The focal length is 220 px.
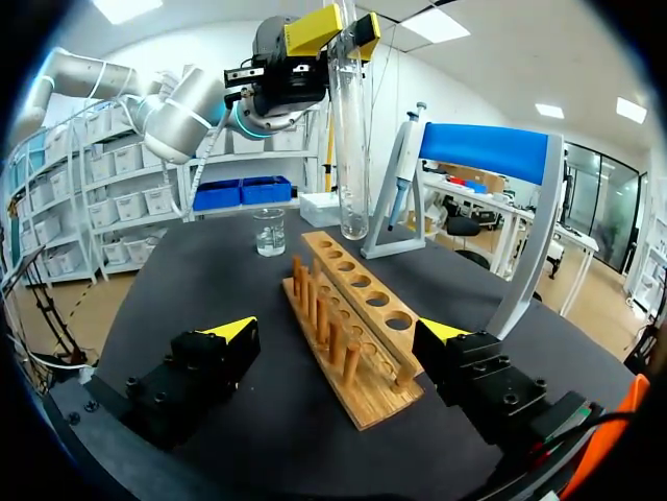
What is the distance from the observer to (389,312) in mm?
166

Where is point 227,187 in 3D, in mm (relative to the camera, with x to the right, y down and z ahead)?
(-1070, -547, 1898)

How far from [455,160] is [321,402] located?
0.34 metres

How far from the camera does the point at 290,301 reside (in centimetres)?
28.8

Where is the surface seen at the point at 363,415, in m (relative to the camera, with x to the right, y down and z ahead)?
(0.021, 0.142, 0.140)

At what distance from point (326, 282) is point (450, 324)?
0.19 m

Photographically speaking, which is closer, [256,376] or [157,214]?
[256,376]

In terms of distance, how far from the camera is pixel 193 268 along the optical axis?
1.183 feet

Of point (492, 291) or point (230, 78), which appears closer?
point (230, 78)

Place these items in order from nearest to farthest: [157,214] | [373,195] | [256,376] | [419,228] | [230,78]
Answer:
[230,78]
[256,376]
[419,228]
[157,214]
[373,195]

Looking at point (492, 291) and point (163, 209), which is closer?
point (492, 291)

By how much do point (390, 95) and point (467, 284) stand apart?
2894 mm

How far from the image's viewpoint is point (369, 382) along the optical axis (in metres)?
0.17

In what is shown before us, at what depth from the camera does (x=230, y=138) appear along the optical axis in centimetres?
143.3

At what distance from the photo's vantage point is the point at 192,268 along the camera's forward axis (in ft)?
1.18

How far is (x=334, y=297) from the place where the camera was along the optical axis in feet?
0.96

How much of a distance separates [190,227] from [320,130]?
148.0 centimetres

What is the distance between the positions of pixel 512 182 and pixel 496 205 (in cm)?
444.7

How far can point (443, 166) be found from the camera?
300.4 cm

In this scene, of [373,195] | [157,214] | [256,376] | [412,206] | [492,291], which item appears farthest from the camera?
[412,206]

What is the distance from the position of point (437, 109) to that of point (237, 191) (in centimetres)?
313.6

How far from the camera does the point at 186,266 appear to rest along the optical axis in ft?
1.20

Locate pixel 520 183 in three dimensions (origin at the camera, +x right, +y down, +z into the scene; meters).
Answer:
(4.619, -1.529, 3.971)
